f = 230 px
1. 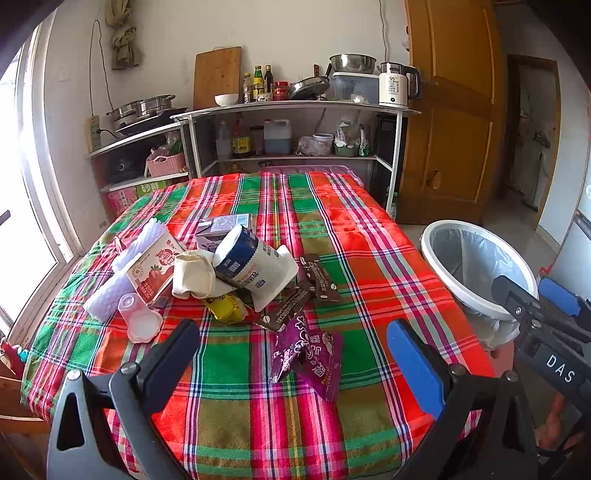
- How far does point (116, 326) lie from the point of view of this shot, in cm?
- It's roughly 19.6 centimeters from the lens.
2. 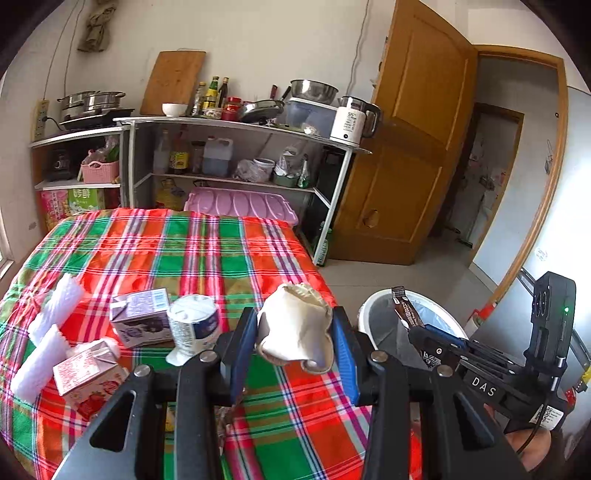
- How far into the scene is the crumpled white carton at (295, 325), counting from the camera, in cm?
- Approximately 9.5 centimeters.
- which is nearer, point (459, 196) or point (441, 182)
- Point (441, 182) is closer to the camera.
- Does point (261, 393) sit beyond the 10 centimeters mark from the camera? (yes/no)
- Yes
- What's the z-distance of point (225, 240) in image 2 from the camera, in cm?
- Depth: 42.4 centimeters.
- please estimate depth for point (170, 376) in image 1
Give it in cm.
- Approximately 7.2 centimeters.
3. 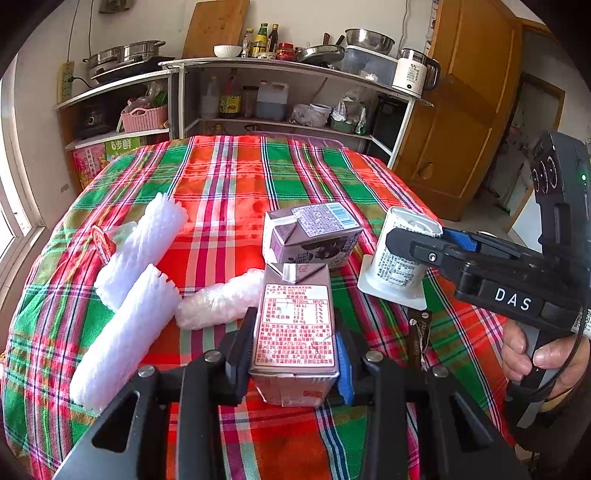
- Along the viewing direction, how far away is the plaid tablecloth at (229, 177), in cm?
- That's 30.1 centimeters.
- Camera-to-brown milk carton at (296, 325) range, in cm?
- 10.0 centimeters, roughly.
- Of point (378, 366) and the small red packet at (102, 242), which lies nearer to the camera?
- It looks like point (378, 366) is nearer.
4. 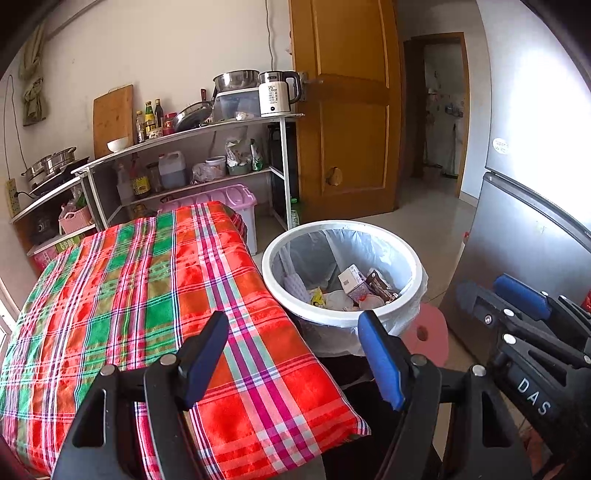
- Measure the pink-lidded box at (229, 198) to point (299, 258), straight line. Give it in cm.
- About 83.8 centimeters apart.
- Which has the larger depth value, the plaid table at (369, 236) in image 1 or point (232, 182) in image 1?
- Point (232, 182) in image 1 is more distant.
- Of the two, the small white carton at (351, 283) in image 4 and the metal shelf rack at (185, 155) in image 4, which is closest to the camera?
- The small white carton is the nearer one.
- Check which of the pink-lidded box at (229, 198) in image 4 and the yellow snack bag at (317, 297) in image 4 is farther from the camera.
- Farther: the pink-lidded box
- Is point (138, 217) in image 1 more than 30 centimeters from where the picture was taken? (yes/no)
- Yes
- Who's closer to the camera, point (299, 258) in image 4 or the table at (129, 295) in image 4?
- The table at (129, 295) in image 4, I think.
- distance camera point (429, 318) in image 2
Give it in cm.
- The camera is 39.9 centimeters from point (429, 318) in image 2.
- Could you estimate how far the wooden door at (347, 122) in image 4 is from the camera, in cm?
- Roughly 117.3 centimeters.
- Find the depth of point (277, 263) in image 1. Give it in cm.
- 21.3 centimeters or so.
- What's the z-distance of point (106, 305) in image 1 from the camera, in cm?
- Approximately 19.7 centimeters.
